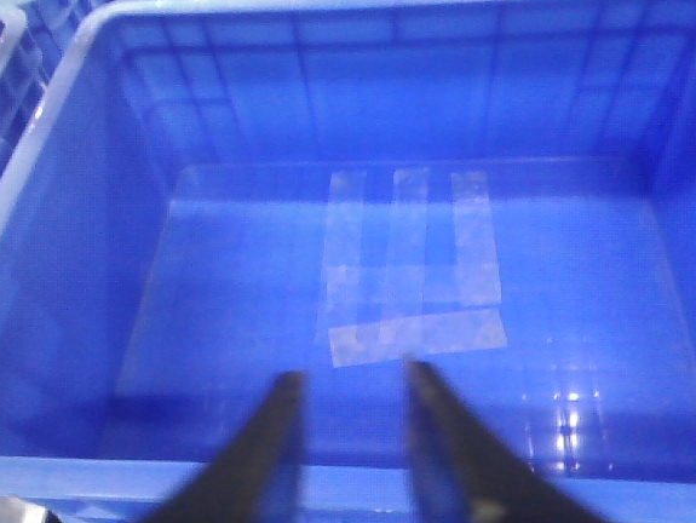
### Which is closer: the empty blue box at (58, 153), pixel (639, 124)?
The empty blue box at (58, 153).

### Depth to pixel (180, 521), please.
69 millimeters.

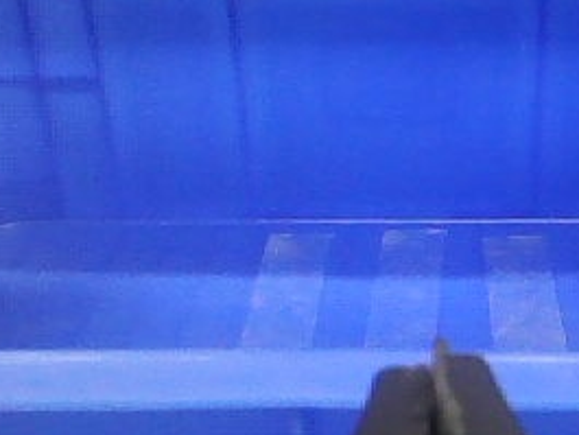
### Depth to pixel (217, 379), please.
185 millimeters.

